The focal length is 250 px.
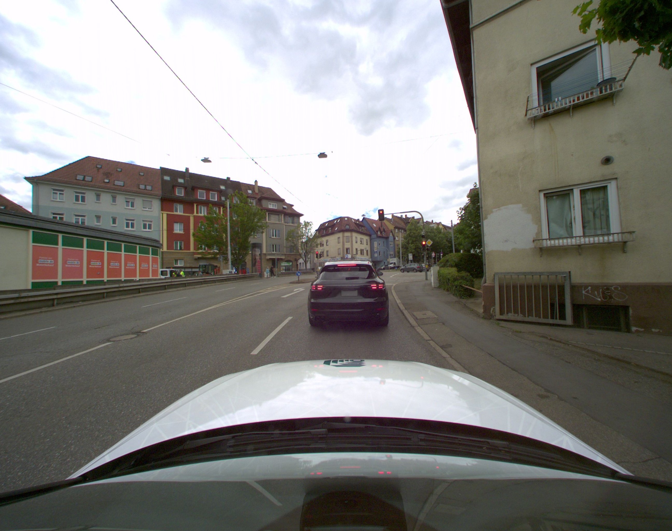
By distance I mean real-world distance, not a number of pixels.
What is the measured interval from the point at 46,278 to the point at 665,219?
67.7 ft

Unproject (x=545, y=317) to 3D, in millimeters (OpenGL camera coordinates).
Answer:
(4569, -1173, -5614)

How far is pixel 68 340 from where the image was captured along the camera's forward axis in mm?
5514

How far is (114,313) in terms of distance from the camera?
8661mm

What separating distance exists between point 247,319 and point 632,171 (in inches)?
364

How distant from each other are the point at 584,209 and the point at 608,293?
70.9 inches

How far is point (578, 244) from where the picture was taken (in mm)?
5265

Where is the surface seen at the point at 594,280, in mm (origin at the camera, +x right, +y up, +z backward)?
(5287, -340, -5241)

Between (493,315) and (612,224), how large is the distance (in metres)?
2.92

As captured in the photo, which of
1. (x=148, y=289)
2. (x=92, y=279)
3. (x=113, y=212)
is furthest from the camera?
(x=113, y=212)

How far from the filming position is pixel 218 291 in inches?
646

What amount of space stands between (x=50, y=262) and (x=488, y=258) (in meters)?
18.0

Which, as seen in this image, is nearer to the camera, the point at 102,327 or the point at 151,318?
the point at 102,327

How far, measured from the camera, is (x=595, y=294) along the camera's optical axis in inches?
202

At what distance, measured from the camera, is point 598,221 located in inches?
209

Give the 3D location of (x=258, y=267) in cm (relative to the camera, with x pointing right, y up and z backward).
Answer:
(-1125, -49, -3422)

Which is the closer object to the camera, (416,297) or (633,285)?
(633,285)

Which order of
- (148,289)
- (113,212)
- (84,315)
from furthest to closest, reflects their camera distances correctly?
(113,212) > (148,289) > (84,315)

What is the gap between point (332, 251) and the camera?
73.2 meters

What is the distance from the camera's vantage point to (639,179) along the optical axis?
491cm

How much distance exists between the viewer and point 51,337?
5716 millimetres

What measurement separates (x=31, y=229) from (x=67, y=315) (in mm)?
5517
